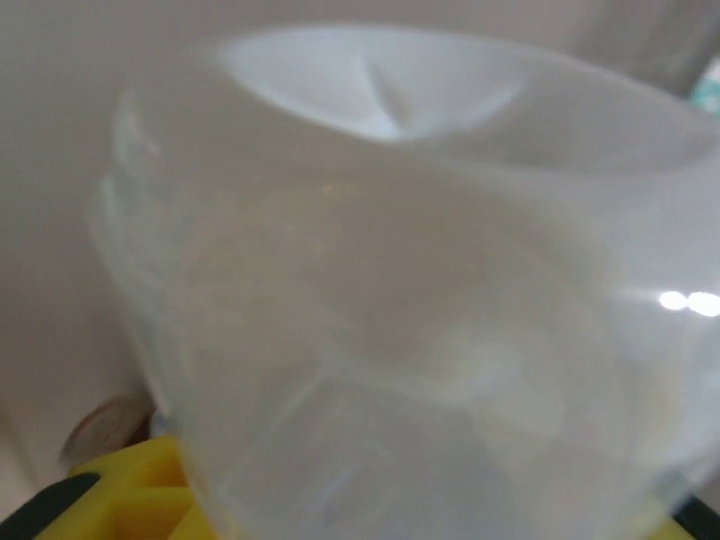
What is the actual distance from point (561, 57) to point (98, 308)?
0.997ft

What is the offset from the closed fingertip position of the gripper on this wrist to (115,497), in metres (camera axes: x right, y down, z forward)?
(-0.034, -0.003, -0.036)

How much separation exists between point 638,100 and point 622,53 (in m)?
0.015

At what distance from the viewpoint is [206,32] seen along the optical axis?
0.173 m

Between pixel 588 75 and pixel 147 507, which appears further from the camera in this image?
pixel 588 75

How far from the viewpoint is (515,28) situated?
0.124m

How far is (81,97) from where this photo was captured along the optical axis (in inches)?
8.76

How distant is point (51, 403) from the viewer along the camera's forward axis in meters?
0.410

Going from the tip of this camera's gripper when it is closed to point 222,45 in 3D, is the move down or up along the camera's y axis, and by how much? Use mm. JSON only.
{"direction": "up", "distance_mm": 122}

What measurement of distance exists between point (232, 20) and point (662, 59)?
14.2cm

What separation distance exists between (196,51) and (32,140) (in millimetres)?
149

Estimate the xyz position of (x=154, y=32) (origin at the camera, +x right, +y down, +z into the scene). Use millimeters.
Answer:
(-86, -101, 185)

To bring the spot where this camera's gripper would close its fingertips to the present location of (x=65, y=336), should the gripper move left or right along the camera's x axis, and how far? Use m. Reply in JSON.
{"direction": "left", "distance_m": 0.227}

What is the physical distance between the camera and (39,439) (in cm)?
46.9

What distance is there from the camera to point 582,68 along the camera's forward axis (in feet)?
0.397

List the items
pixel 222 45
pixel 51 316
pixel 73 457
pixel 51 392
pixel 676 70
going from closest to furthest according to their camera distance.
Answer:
1. pixel 676 70
2. pixel 222 45
3. pixel 73 457
4. pixel 51 316
5. pixel 51 392

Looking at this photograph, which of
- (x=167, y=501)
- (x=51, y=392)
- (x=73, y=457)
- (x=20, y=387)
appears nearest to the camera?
(x=167, y=501)

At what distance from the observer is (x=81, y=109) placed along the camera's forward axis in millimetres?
226

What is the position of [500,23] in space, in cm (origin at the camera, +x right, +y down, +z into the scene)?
(4.1, -7.1, 12.5)

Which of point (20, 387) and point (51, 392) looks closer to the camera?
point (51, 392)

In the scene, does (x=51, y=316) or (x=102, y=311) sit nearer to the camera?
(x=102, y=311)

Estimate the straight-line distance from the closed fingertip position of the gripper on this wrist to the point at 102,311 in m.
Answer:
0.266

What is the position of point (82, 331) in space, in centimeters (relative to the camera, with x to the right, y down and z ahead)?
(-20.2, 4.5, 32.2)

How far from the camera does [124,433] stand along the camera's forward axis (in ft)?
0.901

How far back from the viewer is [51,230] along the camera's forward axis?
28.8 cm

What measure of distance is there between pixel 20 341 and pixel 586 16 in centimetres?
46.7
